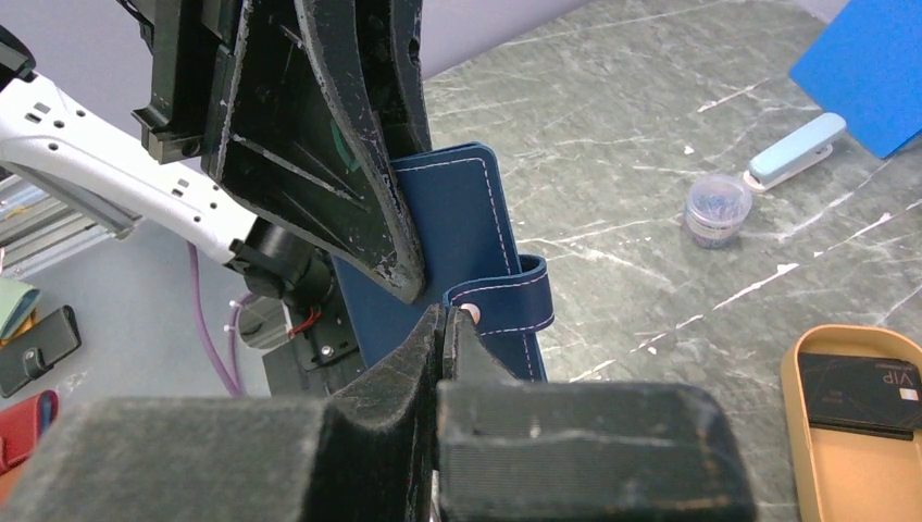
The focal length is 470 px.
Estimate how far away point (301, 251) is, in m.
0.473
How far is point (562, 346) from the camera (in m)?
0.489
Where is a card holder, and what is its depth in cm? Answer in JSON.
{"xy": [478, 272], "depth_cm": 15.8}
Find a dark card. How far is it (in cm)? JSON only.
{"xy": [862, 392], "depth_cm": 38.9}
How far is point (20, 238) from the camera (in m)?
0.746
